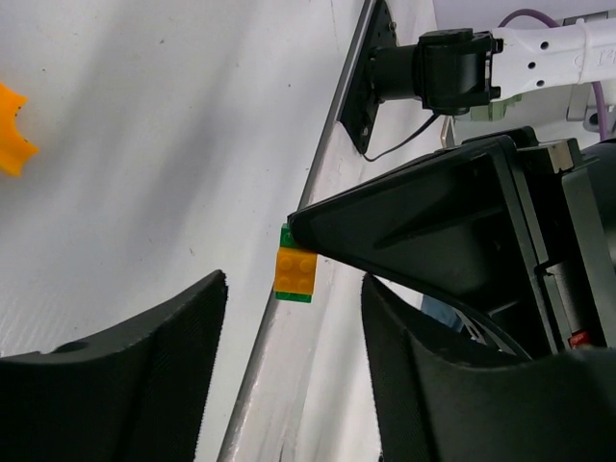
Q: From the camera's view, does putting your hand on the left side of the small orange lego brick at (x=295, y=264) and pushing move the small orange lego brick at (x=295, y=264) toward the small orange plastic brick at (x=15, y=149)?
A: no
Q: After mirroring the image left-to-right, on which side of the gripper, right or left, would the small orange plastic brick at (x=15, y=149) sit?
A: right
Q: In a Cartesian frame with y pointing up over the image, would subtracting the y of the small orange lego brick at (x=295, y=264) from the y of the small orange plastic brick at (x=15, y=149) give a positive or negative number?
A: positive
